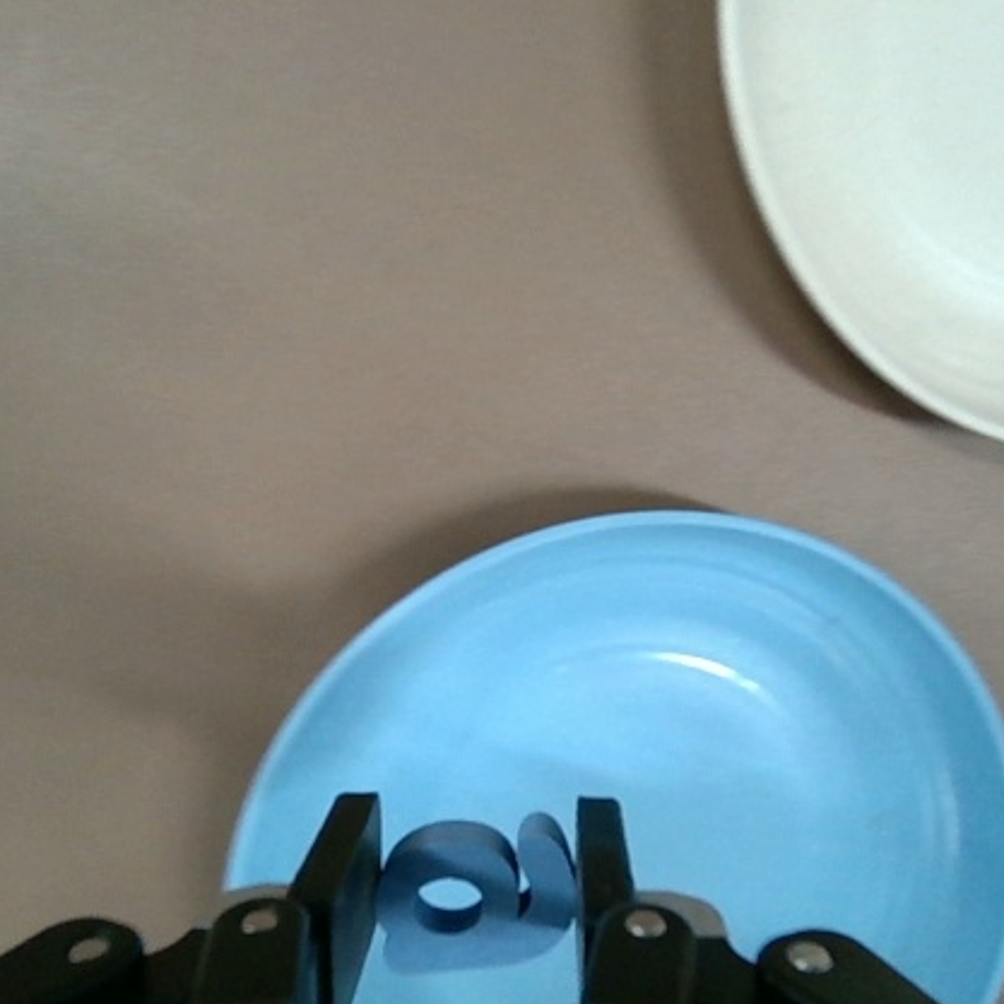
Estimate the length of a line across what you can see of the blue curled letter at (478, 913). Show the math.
Real span ≈ 2.4 cm
Opposite edges: (470, 822), (483, 966)
Apparent span = sqrt((483 - 470)^2 + (966 - 822)^2) = 145 px
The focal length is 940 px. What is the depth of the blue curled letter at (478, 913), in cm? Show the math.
Depth = focal length * real span / apparent span = 940 * 2.4 / 145 = 15.6 cm
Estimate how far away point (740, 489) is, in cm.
24.0
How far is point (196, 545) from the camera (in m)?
0.221
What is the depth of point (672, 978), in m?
0.107
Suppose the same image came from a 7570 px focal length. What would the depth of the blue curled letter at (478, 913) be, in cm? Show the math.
Depth = focal length * real span / apparent span = 7570 * 2.4 / 145 = 125.3 cm
